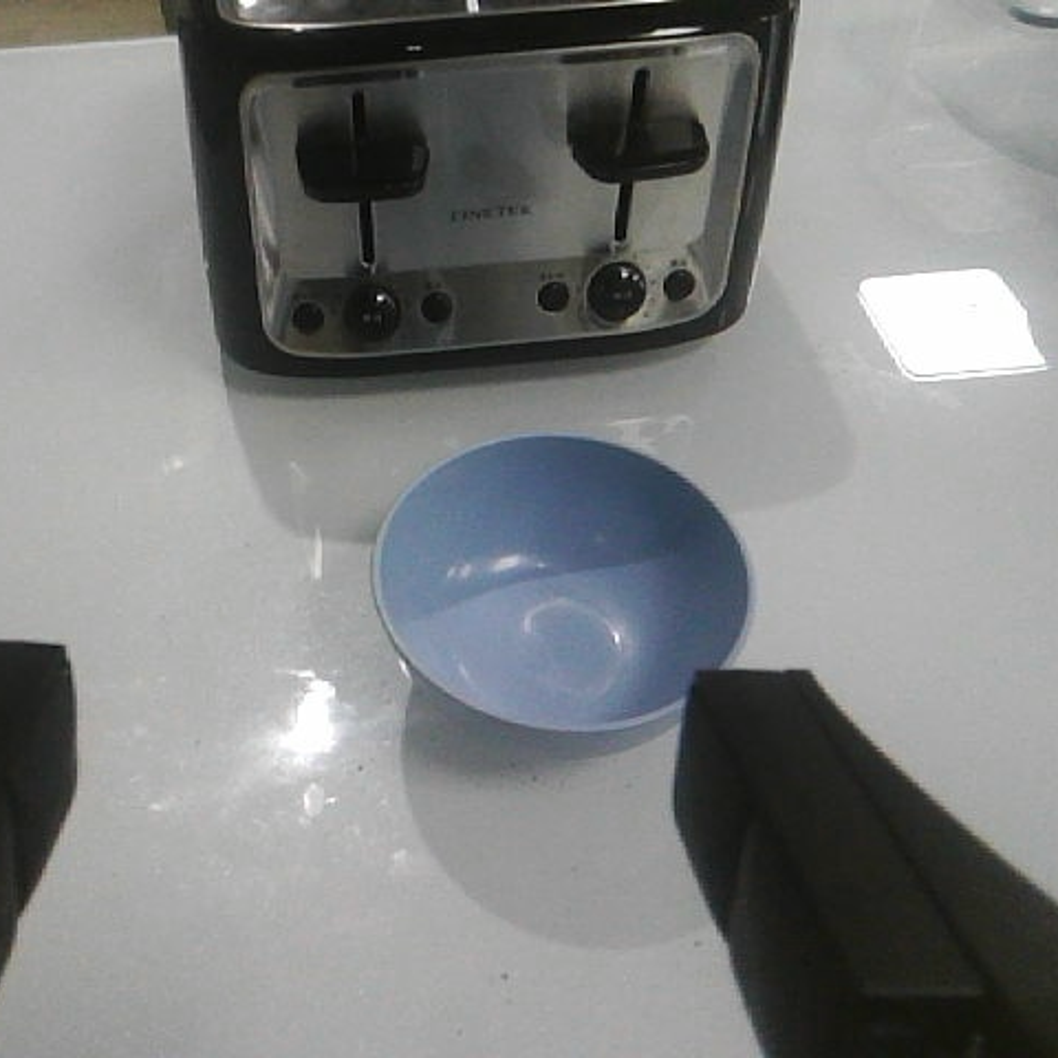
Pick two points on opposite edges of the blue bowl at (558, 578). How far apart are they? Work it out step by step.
Actual size ≈ 13.0 cm
Opposite edges: (380, 537), (741, 627)
Size in the image = √((741 - 380)² + (627 - 537)²) = 372 px
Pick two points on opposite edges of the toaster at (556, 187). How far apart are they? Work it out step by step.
Actual size ≈ 24.9 cm
Opposite edges: (197, 187), (768, 187)
Size in the image = 768 - 197 = 571 px
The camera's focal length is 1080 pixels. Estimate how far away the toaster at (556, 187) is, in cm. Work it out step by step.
Depth = focal length × actual size / size in the image = 1080 × 24.9 / 571 = 47.1 cm
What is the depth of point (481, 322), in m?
0.51
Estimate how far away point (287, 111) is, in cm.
43.3
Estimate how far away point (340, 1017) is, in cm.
33.6
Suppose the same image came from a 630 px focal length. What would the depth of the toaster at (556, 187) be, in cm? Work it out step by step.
Depth = focal length × actual size / size in the image = 630 × 24.9 / 571 = 27.5 cm
